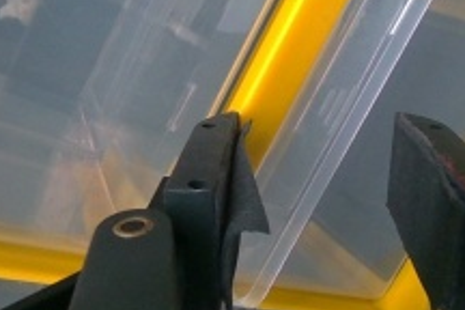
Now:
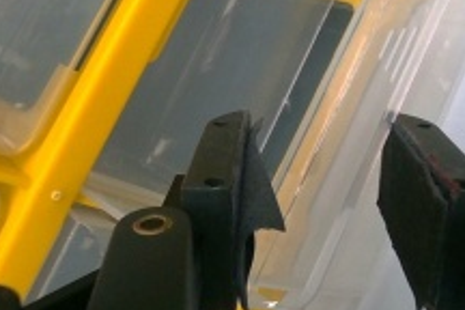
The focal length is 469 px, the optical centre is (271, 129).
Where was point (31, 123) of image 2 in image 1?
hidden
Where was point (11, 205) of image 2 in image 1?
hidden
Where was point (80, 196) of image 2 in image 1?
hidden
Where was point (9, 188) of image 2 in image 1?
hidden
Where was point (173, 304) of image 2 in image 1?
on the gripper
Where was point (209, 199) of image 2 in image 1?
on the gripper
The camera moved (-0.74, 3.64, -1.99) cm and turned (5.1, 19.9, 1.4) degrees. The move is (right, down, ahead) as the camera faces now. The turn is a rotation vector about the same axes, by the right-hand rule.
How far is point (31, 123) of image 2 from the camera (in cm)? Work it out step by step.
In image 1: hidden, so can't triangulate
Depth by eye ≈ 11.1 cm
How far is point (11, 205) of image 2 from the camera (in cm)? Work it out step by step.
In image 1: hidden, so can't triangulate
Depth by eye ≈ 11.2 cm
